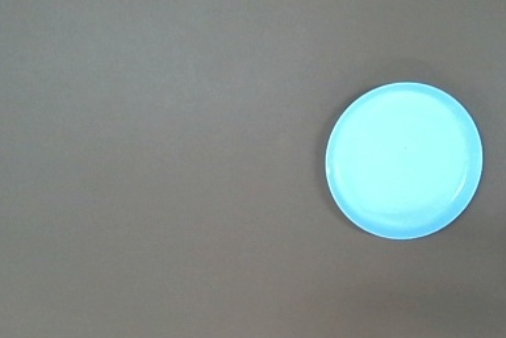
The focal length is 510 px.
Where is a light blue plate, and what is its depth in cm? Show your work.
Position in the image: (405, 145)
Edge pixels: (326, 161), (481, 161)
Span in the image = 481 − 326 = 155 px
True span ≈ 18.5 cm
Distance from the camera = focal length × true span ÷ span in the image = 510 × 18.5 ÷ 155 = 60.9 cm
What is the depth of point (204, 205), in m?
0.650
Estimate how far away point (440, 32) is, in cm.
59.2
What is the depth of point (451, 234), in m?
0.640
